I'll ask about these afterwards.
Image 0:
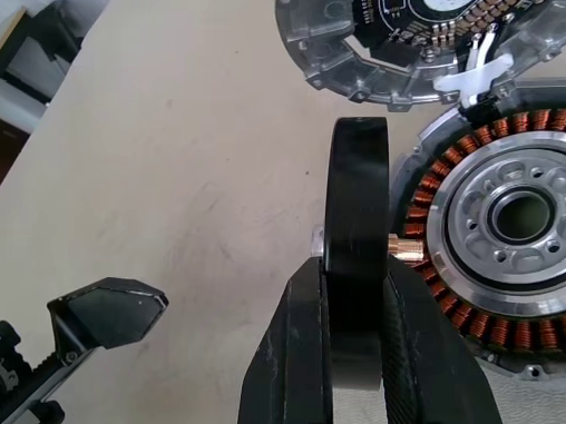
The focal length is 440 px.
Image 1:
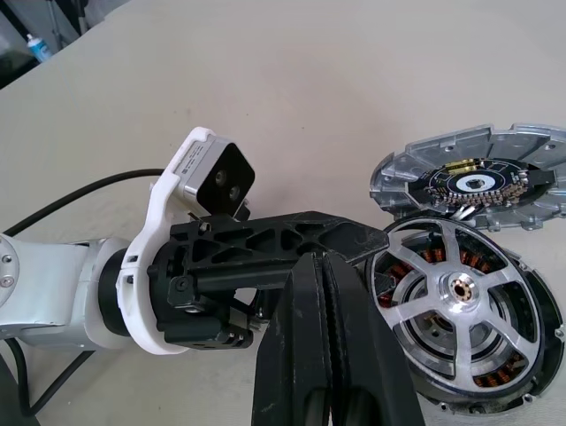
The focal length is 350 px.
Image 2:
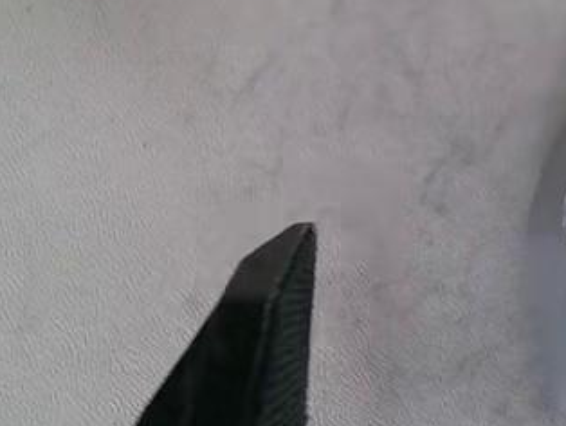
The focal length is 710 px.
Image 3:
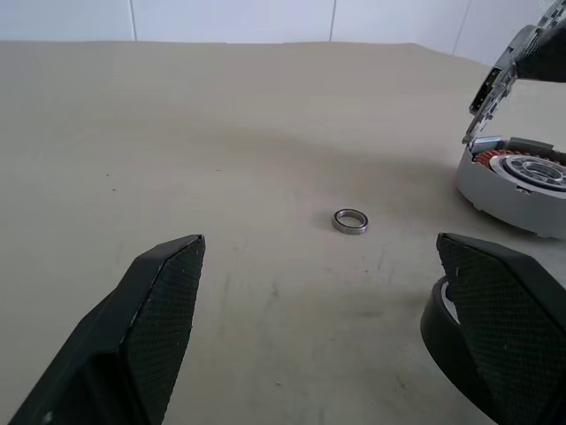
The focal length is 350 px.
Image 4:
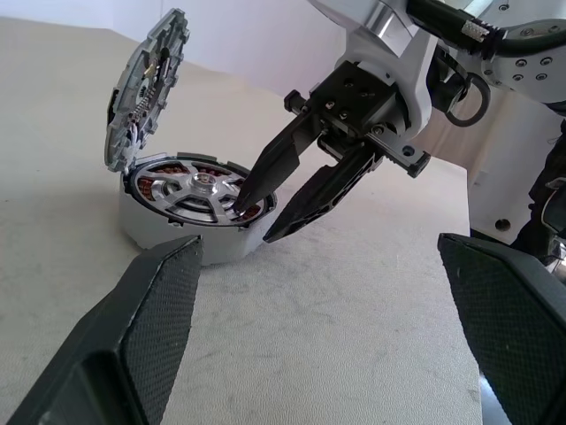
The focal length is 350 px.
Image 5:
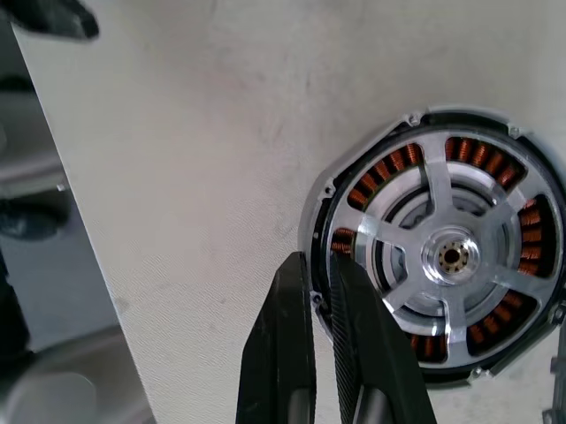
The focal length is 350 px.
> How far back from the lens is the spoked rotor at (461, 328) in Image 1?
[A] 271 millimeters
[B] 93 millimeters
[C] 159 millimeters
[C]
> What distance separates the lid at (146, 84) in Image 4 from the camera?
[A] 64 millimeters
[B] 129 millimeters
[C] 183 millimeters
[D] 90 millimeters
[C]
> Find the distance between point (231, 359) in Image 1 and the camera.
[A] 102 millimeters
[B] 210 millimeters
[B]
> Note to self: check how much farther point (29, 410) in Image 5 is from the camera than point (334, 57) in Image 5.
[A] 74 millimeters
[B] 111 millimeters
[A]
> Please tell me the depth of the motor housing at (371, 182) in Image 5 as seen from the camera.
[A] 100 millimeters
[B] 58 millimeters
[A]
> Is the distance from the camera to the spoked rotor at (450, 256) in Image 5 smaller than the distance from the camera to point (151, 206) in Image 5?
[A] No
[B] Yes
[B]
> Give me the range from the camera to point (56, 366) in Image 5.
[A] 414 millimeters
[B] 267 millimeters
[B]
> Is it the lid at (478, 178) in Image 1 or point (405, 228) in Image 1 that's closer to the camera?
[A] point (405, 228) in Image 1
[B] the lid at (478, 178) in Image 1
[B]
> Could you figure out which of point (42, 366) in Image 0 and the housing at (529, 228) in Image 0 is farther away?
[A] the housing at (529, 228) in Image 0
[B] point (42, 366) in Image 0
[B]
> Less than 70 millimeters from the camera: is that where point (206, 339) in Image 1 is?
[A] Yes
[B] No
[B]
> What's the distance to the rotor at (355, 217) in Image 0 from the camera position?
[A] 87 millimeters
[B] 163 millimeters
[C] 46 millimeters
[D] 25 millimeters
[A]
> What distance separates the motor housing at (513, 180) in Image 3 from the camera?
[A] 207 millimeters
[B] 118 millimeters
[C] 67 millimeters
[A]
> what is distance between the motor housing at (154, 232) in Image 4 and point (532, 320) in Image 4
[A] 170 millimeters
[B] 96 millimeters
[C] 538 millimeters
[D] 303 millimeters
[A]
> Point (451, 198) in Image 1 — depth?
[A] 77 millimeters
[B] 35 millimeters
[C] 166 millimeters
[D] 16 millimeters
[C]
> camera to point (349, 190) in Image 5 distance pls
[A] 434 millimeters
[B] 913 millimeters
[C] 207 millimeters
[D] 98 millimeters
[D]
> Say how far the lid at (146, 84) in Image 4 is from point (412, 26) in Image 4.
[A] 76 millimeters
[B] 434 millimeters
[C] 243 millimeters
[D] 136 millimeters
[D]
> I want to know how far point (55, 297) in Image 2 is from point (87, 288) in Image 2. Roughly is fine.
6 millimeters.
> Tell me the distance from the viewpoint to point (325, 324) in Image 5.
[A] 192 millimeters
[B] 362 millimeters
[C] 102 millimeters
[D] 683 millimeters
[C]
